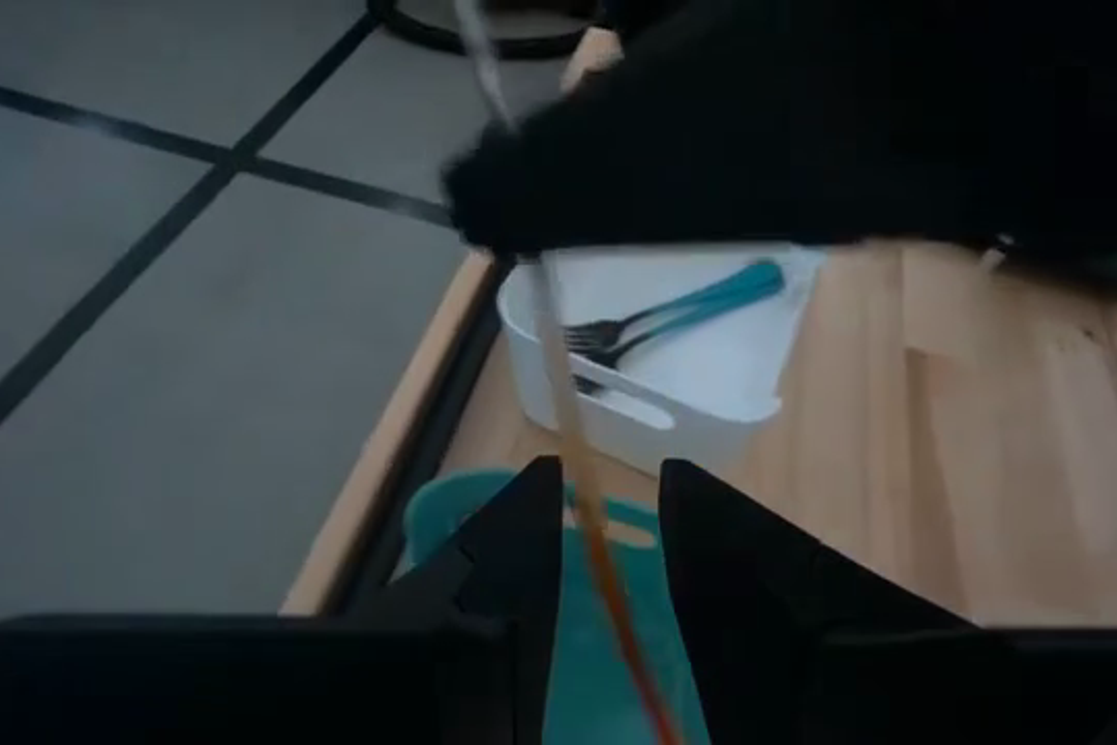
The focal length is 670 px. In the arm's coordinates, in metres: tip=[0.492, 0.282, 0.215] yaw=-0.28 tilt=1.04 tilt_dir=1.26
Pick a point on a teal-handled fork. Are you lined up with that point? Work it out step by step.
Teal-handled fork: pixel (693, 315)
Going straight down, the gripper lands: below the picture
Offset right in the picture ≈ 0.079 m
Offset up in the picture ≈ 0.241 m
Picture right, in the arm's axes = (cos(yaw), sin(yaw)) = (cos(-0.28), sin(-0.28)) = (0.961, -0.276)
Picture up, in the arm's axes = (-sin(yaw), cos(yaw)) = (0.276, 0.961)
Move = offset right × picture right + offset up × picture up = 0.079 × (0.961, -0.276) + 0.241 × (0.276, 0.961) = (0.142, 0.210) m
Target = tip + move = (0.492, 0.282) + (0.142, 0.210) = (0.634, 0.492) m
Length of the move = √(0.142² + 0.210²) = 0.254 m
Lined up (within 0.02 m)? 0.254 ≥ 0.02, so no
